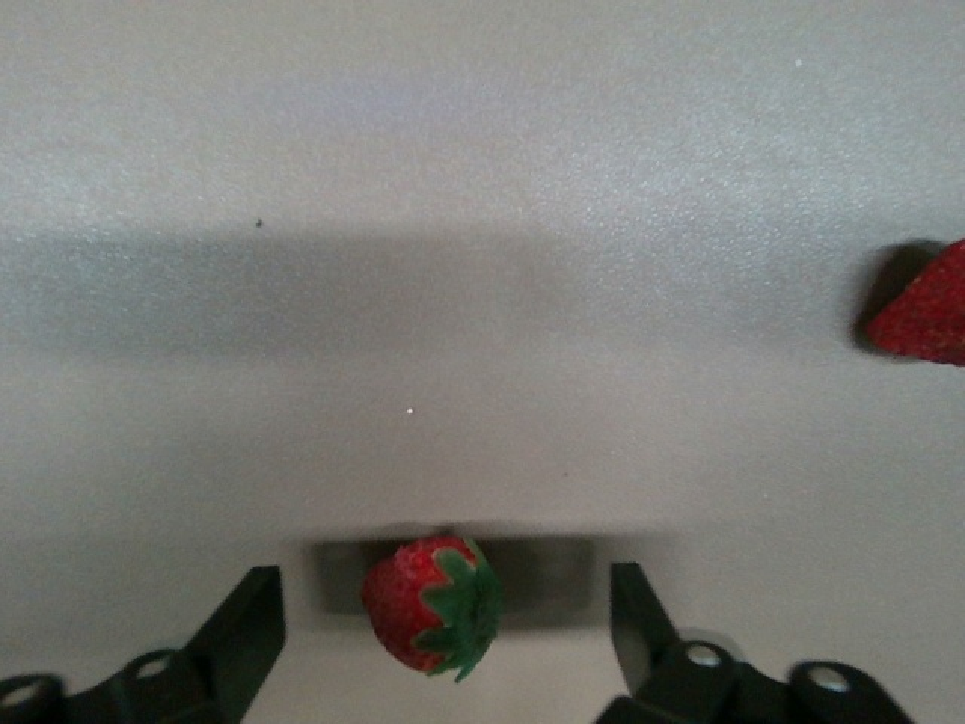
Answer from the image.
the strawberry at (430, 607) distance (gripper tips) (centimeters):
3
